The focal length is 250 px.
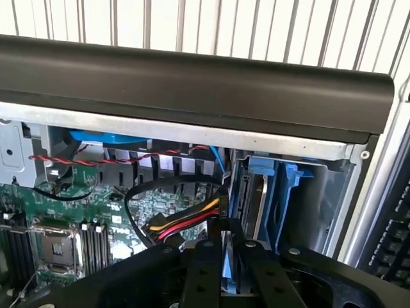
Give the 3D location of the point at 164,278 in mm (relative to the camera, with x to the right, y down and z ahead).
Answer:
(-16, 46, 96)

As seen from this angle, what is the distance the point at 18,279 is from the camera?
410 millimetres

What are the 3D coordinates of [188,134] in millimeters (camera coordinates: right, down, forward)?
(-9, -13, 148)

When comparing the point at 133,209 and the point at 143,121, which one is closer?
the point at 143,121

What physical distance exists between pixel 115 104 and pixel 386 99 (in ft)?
0.484

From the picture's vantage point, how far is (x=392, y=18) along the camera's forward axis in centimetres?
26.6

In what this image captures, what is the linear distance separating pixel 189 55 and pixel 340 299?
0.427 ft

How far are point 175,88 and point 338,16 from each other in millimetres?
238

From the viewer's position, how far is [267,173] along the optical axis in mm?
161

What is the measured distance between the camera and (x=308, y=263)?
3.67 inches

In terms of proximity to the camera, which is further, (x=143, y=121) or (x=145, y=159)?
(x=145, y=159)

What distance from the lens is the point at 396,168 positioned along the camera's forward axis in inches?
12.47

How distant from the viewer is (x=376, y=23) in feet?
0.882

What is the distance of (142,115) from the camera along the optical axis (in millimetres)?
147

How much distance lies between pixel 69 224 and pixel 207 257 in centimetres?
34.4

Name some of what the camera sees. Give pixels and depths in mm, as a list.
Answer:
- disk [251, 204]: 179 mm

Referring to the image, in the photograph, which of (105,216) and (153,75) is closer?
(153,75)

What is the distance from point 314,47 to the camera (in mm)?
284
